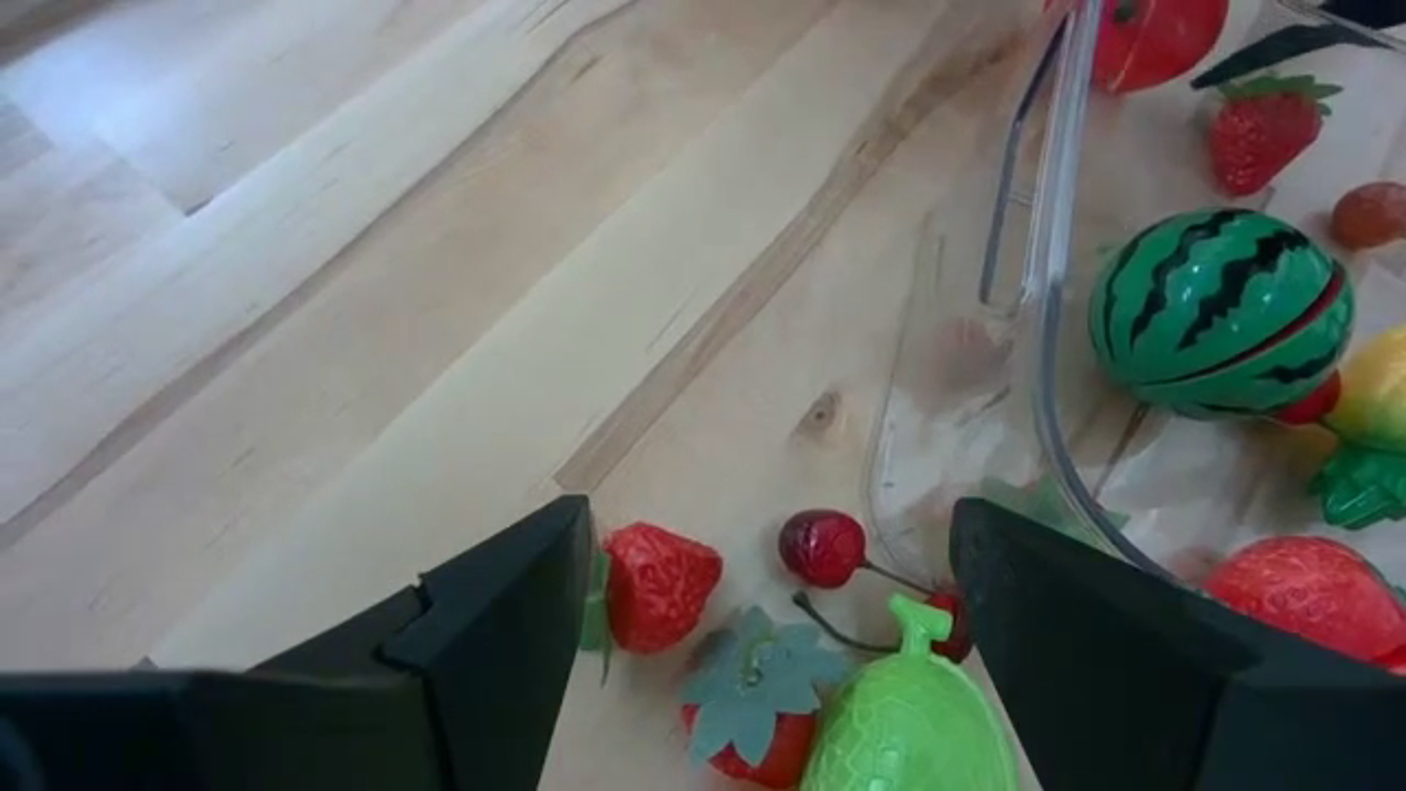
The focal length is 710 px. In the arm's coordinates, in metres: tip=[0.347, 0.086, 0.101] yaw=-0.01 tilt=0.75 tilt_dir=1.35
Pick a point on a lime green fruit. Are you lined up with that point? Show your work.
Lime green fruit: pixel (912, 715)
Where the gripper would land if lowered vertically: (698, 586)
Error right in the image ≈ 0.047 m
Error up in the image ≈ -0.030 m
Image right, in the arm's axes = (cos(yaw), sin(yaw)) = (cos(-0.01), sin(-0.01)) = (1.000, -0.010)
Image up, in the arm's axes = (-sin(yaw), cos(yaw)) = (0.010, 1.000)
Move = error right × image right + error up × image up = 0.047 × (1.000, -0.010) + (-0.030) × (0.010, 1.000) = (0.047, -0.030) m
Goal = tip + move = (0.347, 0.086) + (0.047, -0.030) = (0.394, 0.056) m
Length of the move = √(0.047² + (-0.030)²) = 0.056 m
Lined up (within 0.02 m)? 0.056 ≥ 0.02, so no
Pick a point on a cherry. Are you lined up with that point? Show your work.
Cherry: pixel (824, 546)
Where the gripper would land if lowered vertically: (698, 586)
Error right in the image ≈ 0.034 m
Error up in the image ≈ 0.011 m
Image right, in the arm's axes = (cos(yaw), sin(yaw)) = (cos(-0.01), sin(-0.01)) = (1.000, -0.010)
Image up, in the arm's axes = (-sin(yaw), cos(yaw)) = (0.010, 1.000)
Move = error right × image right + error up × image up = 0.034 × (1.000, -0.010) + 0.011 × (0.010, 1.000) = (0.034, 0.011) m
Goal = tip + move = (0.347, 0.086) + (0.034, 0.011) = (0.381, 0.097) m
Length of the move = √(0.034² + 0.011²) = 0.036 m
Lined up (within 0.02 m)? 0.036 ≥ 0.02, so no
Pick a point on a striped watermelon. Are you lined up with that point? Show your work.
Striped watermelon: pixel (1220, 310)
Where the gripper would land if lowered vertically: (698, 586)
Error right in the image ≈ 0.131 m
Error up in the image ≈ 0.067 m
Image right, in the arm's axes = (cos(yaw), sin(yaw)) = (cos(-0.01), sin(-0.01)) = (1.000, -0.010)
Image up, in the arm's axes = (-sin(yaw), cos(yaw)) = (0.010, 1.000)
Move = error right × image right + error up × image up = 0.131 × (1.000, -0.010) + 0.067 × (0.010, 1.000) = (0.132, 0.066) m
Goal = tip + move = (0.347, 0.086) + (0.132, 0.066) = (0.479, 0.152) m
Length of the move = √(0.132² + 0.066²) = 0.148 m
Lined up (within 0.02 m)? 0.148 ≥ 0.02, so no
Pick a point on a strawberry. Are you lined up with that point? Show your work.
Strawberry: pixel (1264, 132)
Where the gripper would land if lowered vertically: (698, 586)
Error right in the image ≈ 0.205 m
Error up in the image ≈ 0.162 m
Image right, in the arm's axes = (cos(yaw), sin(yaw)) = (cos(-0.01), sin(-0.01)) = (1.000, -0.010)
Image up, in the arm's axes = (-sin(yaw), cos(yaw)) = (0.010, 1.000)
Move = error right × image right + error up × image up = 0.205 × (1.000, -0.010) + 0.162 × (0.010, 1.000) = (0.207, 0.160) m
Goal = tip + move = (0.347, 0.086) + (0.207, 0.160) = (0.554, 0.246) m
Length of the move = √(0.207² + 0.160²) = 0.262 m
Lined up (within 0.02 m)? 0.262 ≥ 0.02, so no
